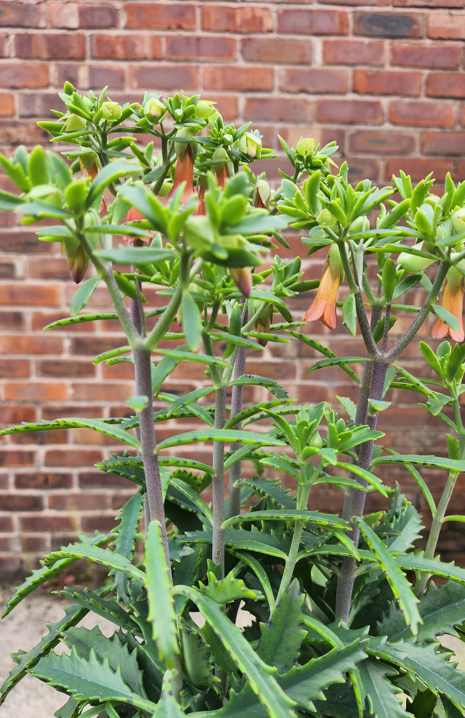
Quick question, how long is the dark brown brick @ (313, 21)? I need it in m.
roughly 0.22 meters
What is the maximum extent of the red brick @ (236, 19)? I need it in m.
roughly 0.21 meters
